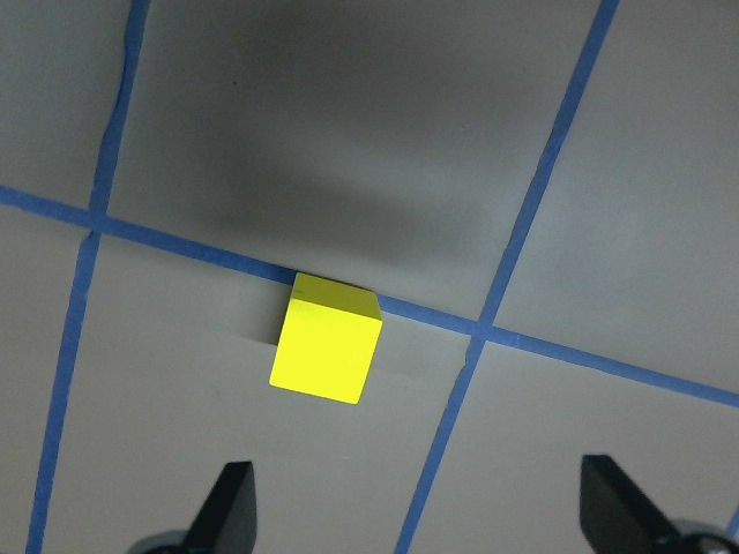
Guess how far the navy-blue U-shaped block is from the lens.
Not found
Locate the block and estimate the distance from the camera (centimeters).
column 326, row 337, 27.5 cm
